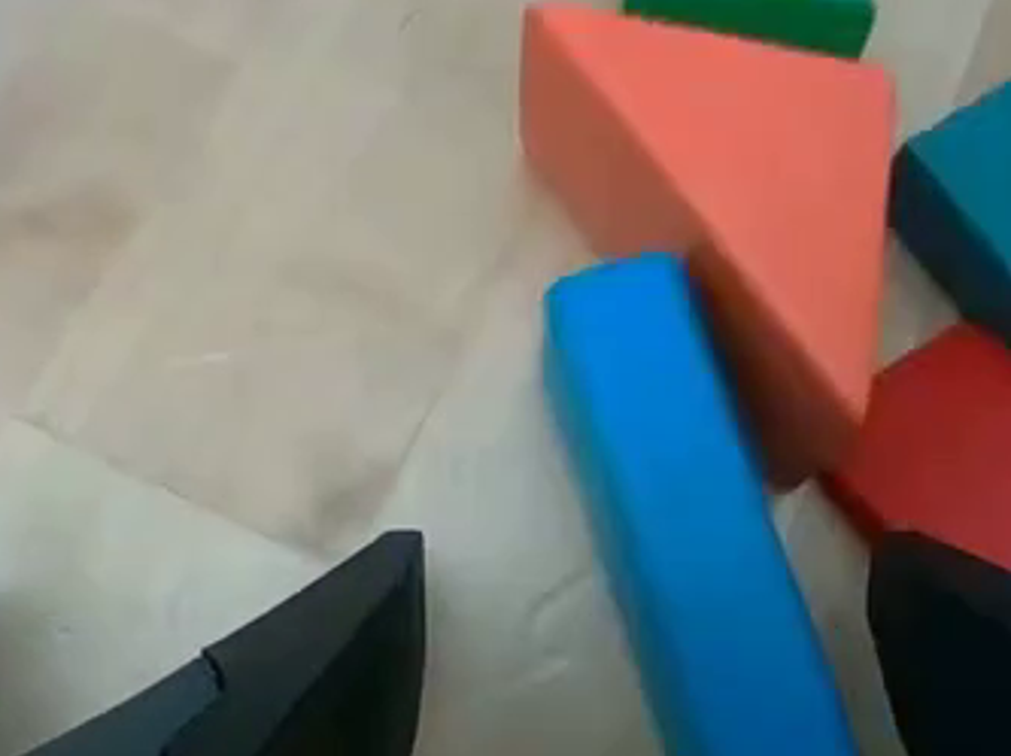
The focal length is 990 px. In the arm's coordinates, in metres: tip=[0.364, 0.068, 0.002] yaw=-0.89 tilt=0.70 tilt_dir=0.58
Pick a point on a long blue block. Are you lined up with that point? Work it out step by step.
Long blue block: pixel (711, 620)
Going straight down, the gripper lands at: (642, 591)
Offset right in the image ≈ 0.003 m
Offset up in the image ≈ -0.006 m
Image right, in the arm's axes = (cos(yaw), sin(yaw)) = (cos(-0.89), sin(-0.89)) = (0.629, -0.777)
Image up, in the arm's axes = (-sin(yaw), cos(yaw)) = (0.777, 0.629)
Move = offset right × image right + offset up × image up = 0.003 × (0.629, -0.777) + (-0.006) × (0.777, 0.629) = (-0.003, -0.006) m
New position = tip + move = (0.364, 0.068) + (-0.003, -0.006) = (0.361, 0.062) m
Distance to move = √((-0.003)² + (-0.006)²) = 0.007 m
Lined up (within 0.02 m)? 0.007 < 0.02, so yes
